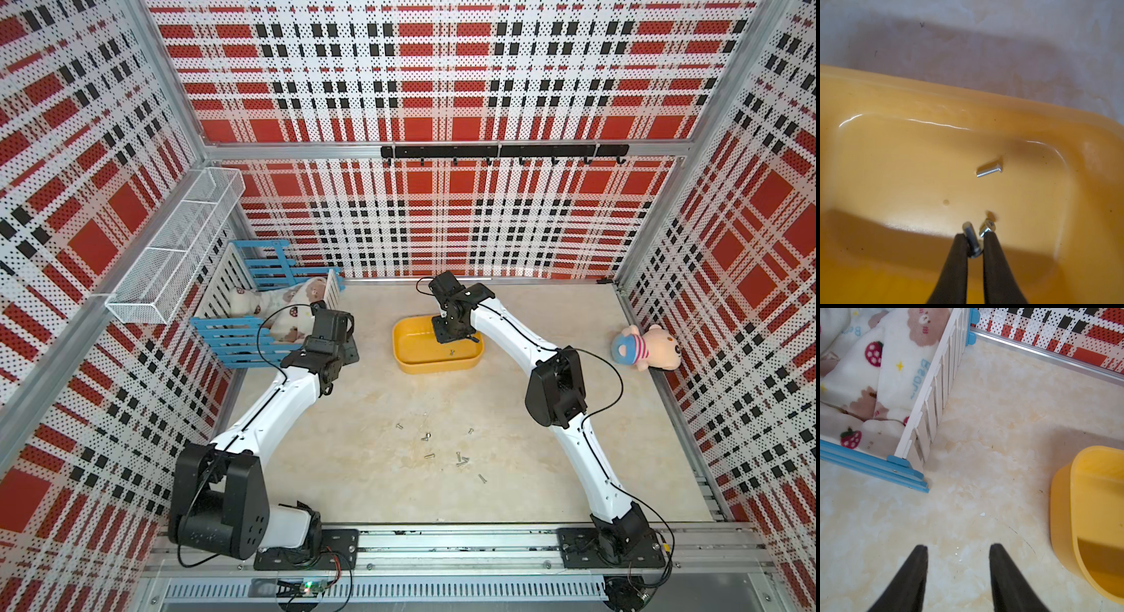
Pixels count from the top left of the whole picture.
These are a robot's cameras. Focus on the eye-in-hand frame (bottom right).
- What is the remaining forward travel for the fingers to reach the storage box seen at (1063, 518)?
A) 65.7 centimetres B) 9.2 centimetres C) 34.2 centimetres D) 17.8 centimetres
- B)
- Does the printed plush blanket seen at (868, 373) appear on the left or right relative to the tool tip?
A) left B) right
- A)
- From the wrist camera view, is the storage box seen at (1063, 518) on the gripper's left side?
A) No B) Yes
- A)
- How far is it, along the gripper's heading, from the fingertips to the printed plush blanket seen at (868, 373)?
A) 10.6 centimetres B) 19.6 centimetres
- B)
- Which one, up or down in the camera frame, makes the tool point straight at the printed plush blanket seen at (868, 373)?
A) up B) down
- A)
